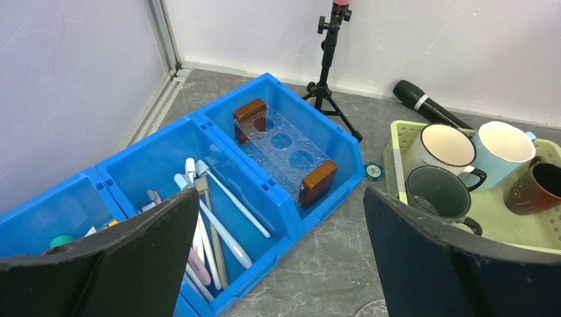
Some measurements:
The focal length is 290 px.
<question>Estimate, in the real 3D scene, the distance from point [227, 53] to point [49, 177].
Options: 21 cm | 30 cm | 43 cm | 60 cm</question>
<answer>43 cm</answer>
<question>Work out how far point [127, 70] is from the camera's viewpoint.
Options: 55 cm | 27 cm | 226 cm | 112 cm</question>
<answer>55 cm</answer>
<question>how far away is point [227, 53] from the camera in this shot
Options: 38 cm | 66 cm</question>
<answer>66 cm</answer>
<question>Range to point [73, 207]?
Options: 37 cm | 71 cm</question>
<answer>37 cm</answer>
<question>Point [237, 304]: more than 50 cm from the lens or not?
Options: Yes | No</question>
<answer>No</answer>
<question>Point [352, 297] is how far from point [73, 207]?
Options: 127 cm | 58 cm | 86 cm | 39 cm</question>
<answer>39 cm</answer>
